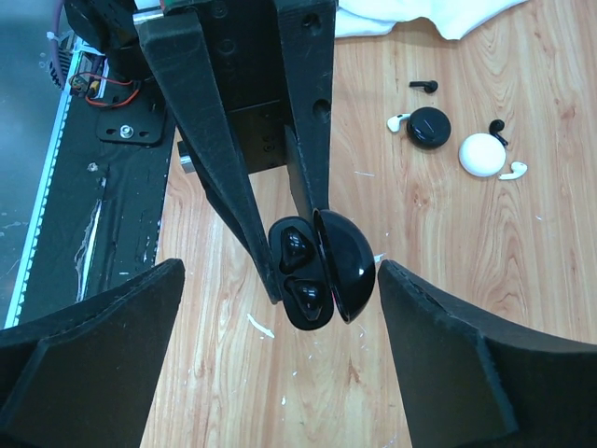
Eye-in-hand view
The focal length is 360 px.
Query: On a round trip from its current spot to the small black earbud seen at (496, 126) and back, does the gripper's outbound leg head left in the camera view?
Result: no
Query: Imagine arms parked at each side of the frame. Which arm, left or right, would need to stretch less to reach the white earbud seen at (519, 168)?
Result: right
